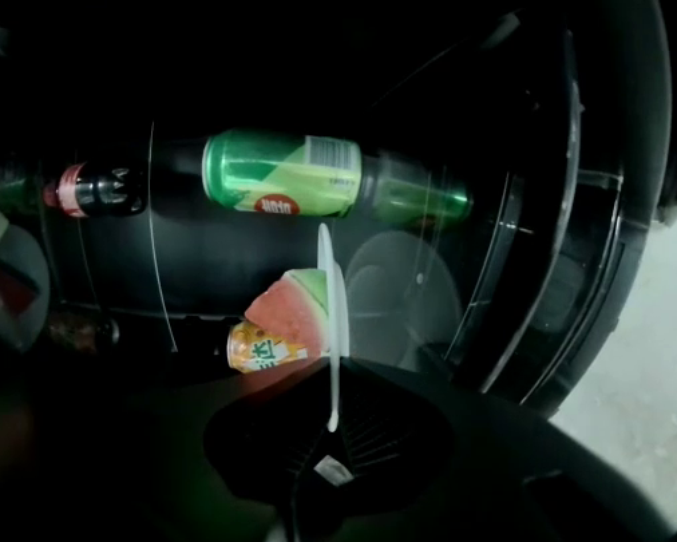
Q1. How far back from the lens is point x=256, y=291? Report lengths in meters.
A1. roughly 0.318m

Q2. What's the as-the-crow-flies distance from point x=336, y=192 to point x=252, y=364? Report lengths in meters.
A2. roughly 0.210m

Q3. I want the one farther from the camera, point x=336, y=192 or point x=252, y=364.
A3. point x=252, y=364

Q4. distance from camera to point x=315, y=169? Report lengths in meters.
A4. roughly 0.135m

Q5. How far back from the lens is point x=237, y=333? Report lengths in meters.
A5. roughly 0.222m

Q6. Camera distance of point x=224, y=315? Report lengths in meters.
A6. roughly 0.326m

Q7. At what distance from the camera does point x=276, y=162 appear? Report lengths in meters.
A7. roughly 0.128m

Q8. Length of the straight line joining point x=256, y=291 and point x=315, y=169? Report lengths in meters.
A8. roughly 0.242m

